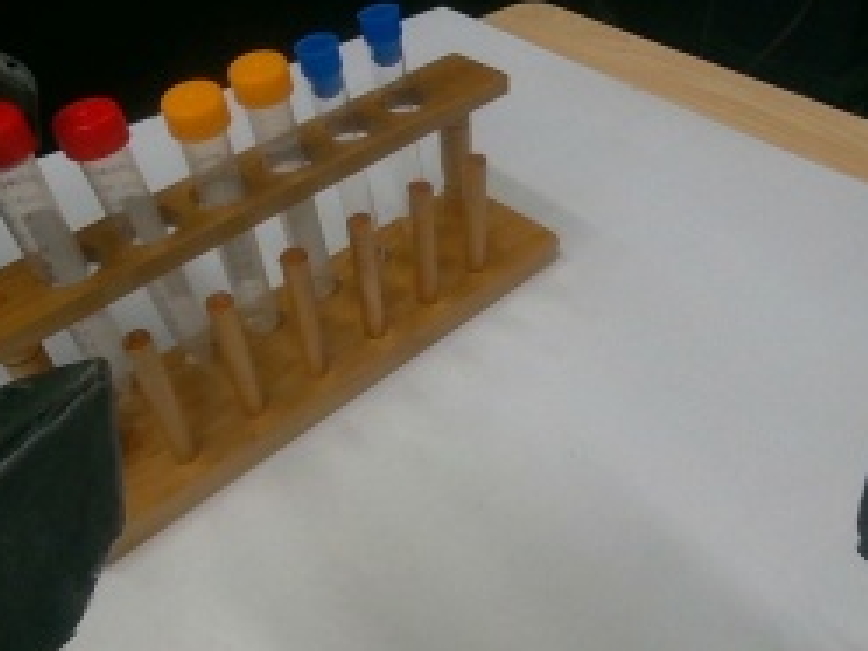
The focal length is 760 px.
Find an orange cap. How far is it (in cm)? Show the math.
Location: (194, 103)
Opposite edges: (166, 115), (225, 104)
Span in the image = √((225 − 166)² + (115 − 104)²) = 60 px
Real span ≈ 1.9 cm
Depth = focal length × real span ÷ span in the image = 760 × 1.9 ÷ 60 = 24.1 cm
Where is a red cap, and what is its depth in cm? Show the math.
Location: (89, 127)
Opposite edges: (54, 129), (127, 129)
Span in the image = 127 − 54 = 73 px
Real span ≈ 2.2 cm
Depth = focal length × real span ÷ span in the image = 760 × 2.2 ÷ 73 = 22.9 cm
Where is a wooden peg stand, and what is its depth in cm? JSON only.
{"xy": [460, 250], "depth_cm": 35.3}
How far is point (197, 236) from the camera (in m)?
0.261
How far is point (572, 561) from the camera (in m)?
0.255
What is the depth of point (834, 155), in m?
0.448
